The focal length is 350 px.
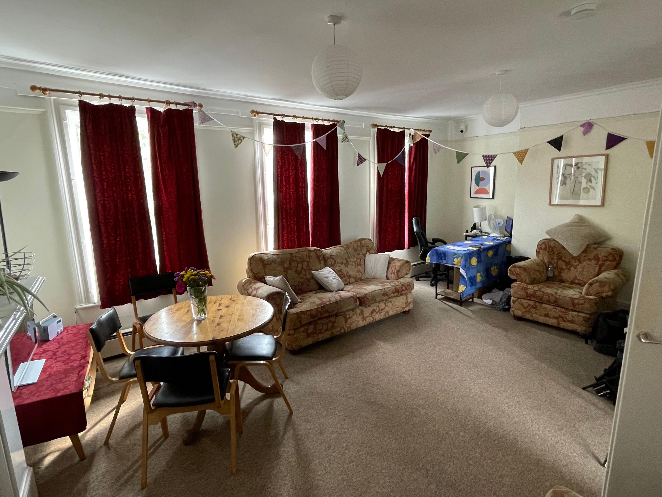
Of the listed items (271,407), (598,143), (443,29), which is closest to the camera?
(443,29)

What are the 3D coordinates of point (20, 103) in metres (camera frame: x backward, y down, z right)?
(-2.75, -1.12, -2.40)

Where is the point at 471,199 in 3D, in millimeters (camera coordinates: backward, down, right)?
(-5706, -805, 2312)

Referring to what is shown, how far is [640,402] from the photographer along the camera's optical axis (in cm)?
147

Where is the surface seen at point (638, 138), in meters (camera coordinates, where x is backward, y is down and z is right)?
(-3.54, -1.13, 3.17)

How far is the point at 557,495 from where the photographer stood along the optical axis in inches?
58.4

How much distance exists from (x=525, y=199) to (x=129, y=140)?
181 inches

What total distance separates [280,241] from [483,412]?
2710 millimetres

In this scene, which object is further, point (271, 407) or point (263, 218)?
point (263, 218)

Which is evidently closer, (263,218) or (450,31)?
(450,31)

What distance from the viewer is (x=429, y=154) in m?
5.65

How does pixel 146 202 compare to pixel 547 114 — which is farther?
pixel 547 114

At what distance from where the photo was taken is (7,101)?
2703mm

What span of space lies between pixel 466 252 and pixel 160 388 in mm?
3535

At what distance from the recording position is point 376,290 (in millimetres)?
3891

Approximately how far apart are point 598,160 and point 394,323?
117 inches

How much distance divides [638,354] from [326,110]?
400 centimetres

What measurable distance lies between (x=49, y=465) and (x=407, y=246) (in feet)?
15.7

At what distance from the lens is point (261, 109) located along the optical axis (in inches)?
156

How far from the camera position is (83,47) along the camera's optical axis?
7.68ft

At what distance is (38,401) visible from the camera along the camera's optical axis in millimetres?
1898

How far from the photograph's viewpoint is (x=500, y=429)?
7.37 feet

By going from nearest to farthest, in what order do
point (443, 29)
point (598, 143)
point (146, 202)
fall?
point (443, 29)
point (146, 202)
point (598, 143)
